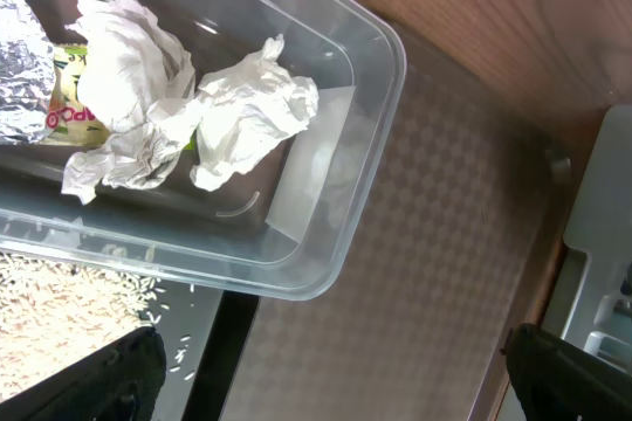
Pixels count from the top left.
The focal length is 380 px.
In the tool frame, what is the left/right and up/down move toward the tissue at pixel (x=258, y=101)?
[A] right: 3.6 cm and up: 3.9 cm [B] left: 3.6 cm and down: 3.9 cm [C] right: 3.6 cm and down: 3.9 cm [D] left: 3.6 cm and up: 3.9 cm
[D]
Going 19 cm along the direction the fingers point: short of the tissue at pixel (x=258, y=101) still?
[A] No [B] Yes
[A]
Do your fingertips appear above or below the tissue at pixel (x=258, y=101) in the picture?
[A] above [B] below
[B]
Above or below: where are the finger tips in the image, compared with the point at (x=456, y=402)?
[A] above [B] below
[A]
